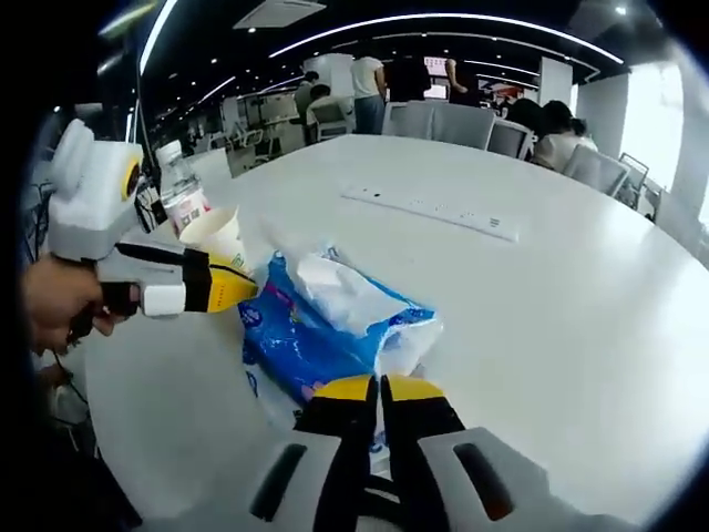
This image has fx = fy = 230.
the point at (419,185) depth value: 44.8 centimetres
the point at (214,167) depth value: 145.7 centimetres
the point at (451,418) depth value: 6.7 centimetres
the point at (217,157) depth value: 145.2 centimetres
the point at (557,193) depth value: 46.9 centimetres
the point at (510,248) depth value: 28.1 centimetres
